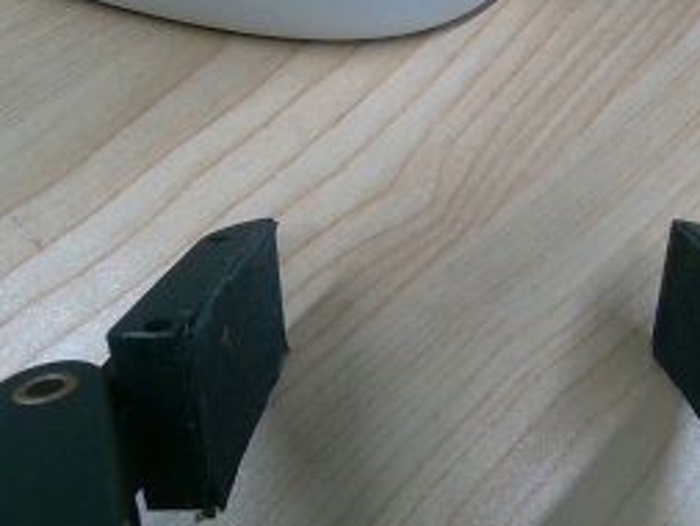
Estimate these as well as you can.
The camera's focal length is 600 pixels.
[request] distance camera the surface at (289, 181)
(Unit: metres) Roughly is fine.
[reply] Roughly 0.12 m.
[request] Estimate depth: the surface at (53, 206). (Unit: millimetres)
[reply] Roughly 126 mm.
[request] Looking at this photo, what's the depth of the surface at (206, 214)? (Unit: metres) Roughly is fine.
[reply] Roughly 0.12 m.
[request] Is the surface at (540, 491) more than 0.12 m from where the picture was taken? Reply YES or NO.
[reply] NO.
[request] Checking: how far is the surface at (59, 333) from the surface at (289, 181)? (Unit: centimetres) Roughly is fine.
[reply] Roughly 5 cm.
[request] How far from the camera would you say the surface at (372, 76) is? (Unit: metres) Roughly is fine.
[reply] Roughly 0.13 m.
